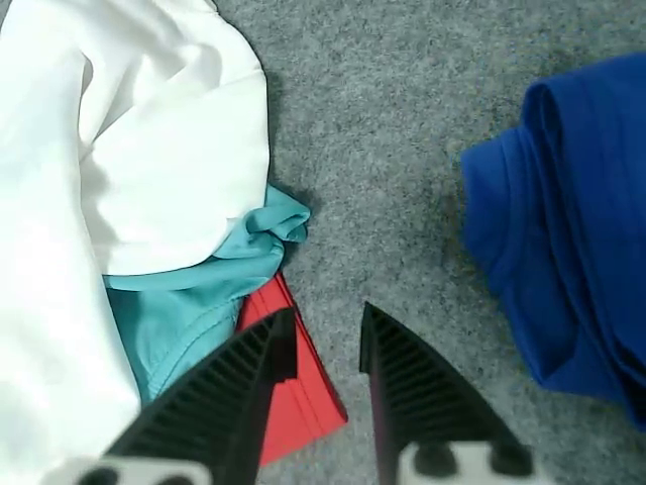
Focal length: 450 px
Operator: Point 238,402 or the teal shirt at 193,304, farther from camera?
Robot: teal shirt at 193,304
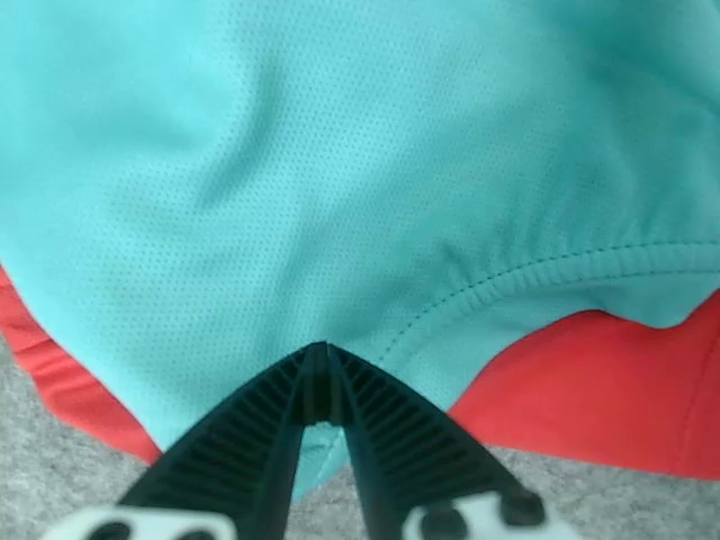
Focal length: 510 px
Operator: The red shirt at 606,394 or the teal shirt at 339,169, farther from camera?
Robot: red shirt
